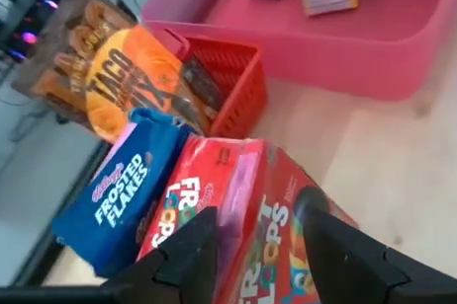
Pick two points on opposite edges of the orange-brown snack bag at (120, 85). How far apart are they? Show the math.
Real size ≈ 7.5 cm
Edge pixels: (93, 129), (152, 37)
Apparent size = √((152 - 93)² + (129 - 37)²) = 109 px
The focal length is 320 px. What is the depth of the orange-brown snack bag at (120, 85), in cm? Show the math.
Depth = focal length · real size / apparent size = 320 · 7.5 / 109 = 22.0 cm
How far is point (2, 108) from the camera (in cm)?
227.1
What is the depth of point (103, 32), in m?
0.204
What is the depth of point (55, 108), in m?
0.212
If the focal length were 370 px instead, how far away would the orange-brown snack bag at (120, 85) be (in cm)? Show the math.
Depth = focal length · real size / apparent size = 370 · 7.5 / 109 = 25.5 cm
